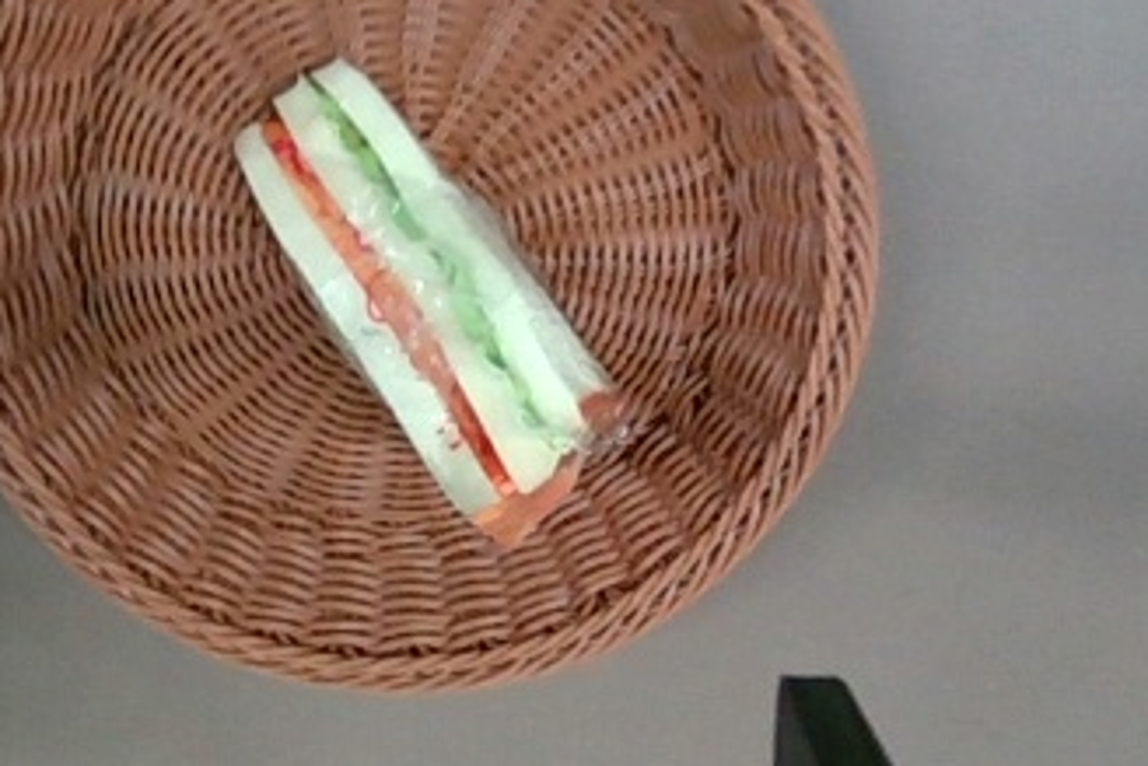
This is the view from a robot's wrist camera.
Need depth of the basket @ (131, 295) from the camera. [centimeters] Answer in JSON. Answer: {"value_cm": 45.9}
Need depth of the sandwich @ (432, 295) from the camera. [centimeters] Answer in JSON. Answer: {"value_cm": 37.3}
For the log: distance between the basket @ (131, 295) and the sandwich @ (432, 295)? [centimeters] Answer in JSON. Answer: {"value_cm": 13.6}
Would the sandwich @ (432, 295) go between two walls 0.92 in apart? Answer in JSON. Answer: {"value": false}
